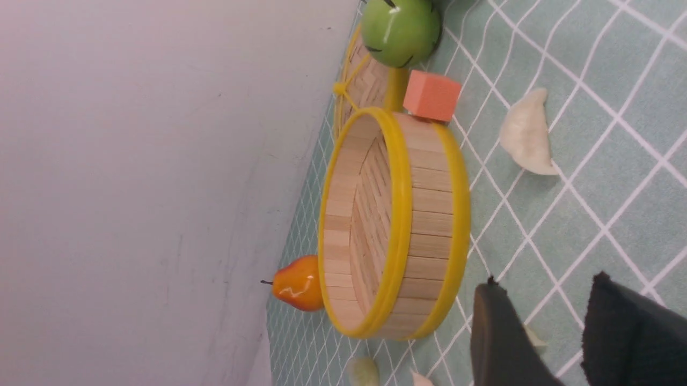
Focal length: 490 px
Prompt: Estimate the distance between the camera and the point at x=24, y=133. In inches, please. No need to be exact.
Response: 31in.

Prompt: Please report the distance between the lens and the point at x=421, y=206. In inches, please. No need to be exact.
Response: 15in.

Prompt: does the camera sit more than 6in from the point at x=618, y=253
Answer yes or no.
Response: Yes.

